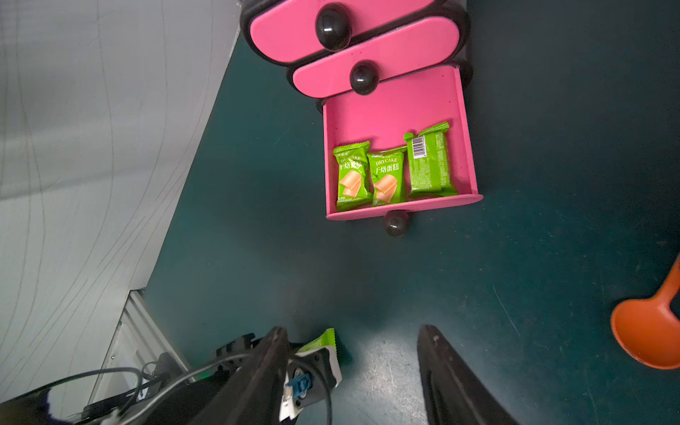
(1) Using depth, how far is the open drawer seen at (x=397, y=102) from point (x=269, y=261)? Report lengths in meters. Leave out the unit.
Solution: 0.287
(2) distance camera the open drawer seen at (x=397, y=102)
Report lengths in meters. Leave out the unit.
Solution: 0.292
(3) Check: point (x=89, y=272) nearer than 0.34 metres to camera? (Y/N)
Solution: N
